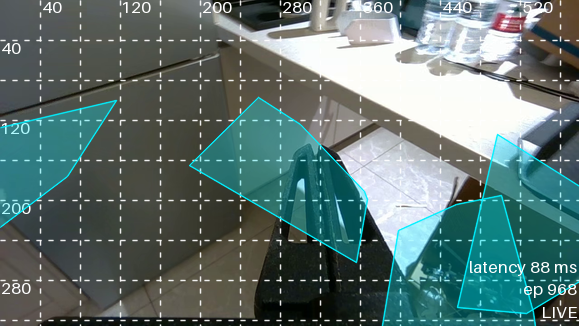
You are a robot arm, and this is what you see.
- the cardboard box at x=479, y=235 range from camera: 1117 mm
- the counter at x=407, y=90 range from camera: 546 mm
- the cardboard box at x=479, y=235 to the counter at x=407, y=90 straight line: 862 mm
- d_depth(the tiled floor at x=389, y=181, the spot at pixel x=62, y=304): 526 mm
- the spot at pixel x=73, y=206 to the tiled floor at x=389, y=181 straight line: 1342 mm
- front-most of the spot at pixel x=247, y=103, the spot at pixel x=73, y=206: the spot at pixel x=73, y=206
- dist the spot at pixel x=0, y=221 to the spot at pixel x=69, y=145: 303 mm
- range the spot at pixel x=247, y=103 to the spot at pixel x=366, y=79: 582 mm
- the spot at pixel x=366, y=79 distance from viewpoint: 575 mm
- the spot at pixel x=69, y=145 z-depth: 685 mm
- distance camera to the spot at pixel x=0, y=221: 748 mm
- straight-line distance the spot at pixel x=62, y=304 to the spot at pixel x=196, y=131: 802 mm
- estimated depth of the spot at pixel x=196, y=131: 890 mm
